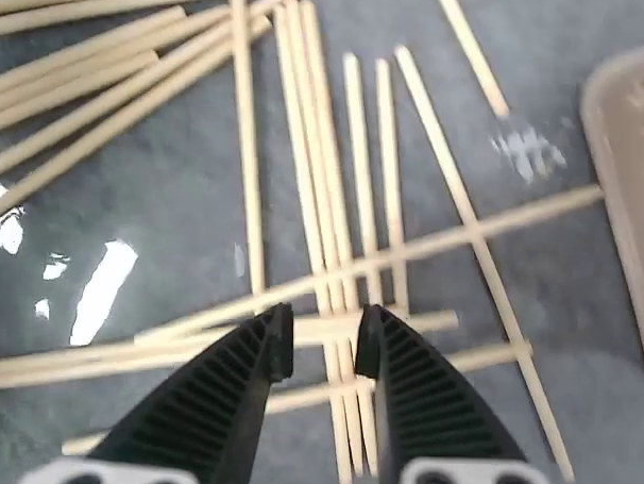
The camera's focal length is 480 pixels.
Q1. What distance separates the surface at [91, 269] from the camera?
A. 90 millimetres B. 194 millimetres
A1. B

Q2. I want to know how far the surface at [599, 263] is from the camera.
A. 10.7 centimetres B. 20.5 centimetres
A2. B

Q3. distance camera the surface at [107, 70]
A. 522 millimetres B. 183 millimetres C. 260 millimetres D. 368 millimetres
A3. B

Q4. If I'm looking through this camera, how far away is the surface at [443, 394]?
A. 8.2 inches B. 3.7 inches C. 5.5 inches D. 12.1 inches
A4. B

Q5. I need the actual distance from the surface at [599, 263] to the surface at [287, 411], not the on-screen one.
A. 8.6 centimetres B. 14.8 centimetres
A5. B

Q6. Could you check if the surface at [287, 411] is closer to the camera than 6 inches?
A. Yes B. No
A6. B

